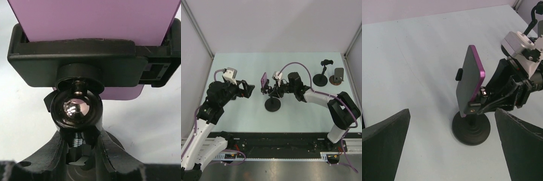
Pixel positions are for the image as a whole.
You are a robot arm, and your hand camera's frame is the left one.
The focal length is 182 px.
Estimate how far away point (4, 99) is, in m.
0.334
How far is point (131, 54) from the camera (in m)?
0.089
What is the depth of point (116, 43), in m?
0.090
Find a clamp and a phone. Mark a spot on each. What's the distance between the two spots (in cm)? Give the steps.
Clamp: at (95, 57), depth ≈ 9.0 cm
Phone: at (95, 15), depth ≈ 8.3 cm
Gap in the image plane ≈ 1.8 cm
Depth gap = 9.0 − 8.3 = 0.7 cm
Total distance = √(gap in the image plane² + depth gap²) = √(1.8² + 0.7²) = 1.9 cm
